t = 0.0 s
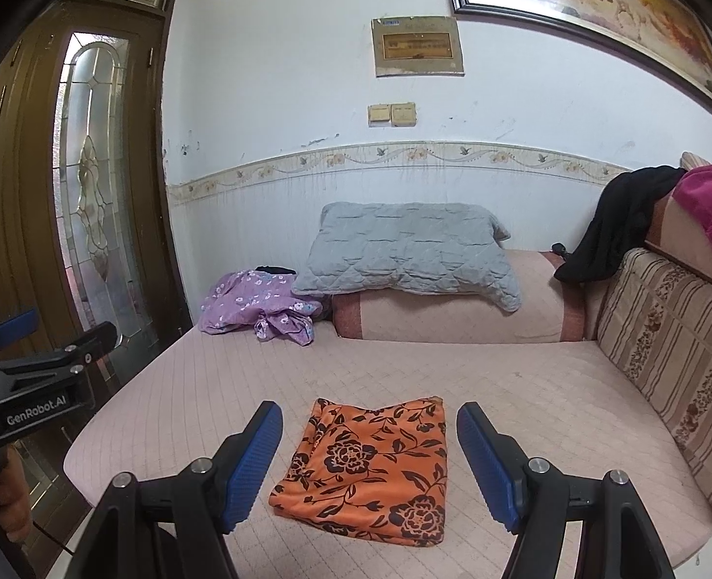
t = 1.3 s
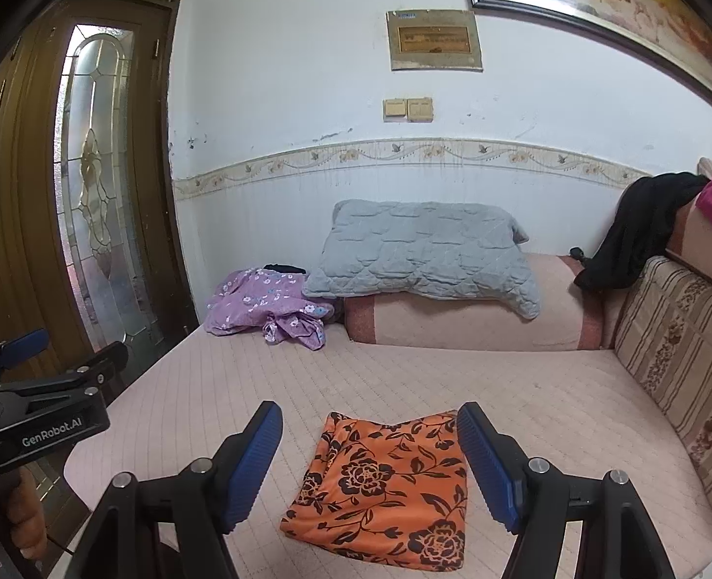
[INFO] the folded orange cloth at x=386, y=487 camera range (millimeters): 348
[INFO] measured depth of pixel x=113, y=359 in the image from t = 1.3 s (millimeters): 130
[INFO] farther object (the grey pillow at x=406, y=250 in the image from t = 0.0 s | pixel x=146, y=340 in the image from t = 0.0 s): pixel x=146, y=340 in the image from t = 0.0 s
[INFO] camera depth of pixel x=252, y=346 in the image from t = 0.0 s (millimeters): 852
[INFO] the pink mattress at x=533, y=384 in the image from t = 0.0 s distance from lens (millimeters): 587
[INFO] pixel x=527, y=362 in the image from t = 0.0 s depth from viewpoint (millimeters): 680
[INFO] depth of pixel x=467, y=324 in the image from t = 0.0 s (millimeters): 813
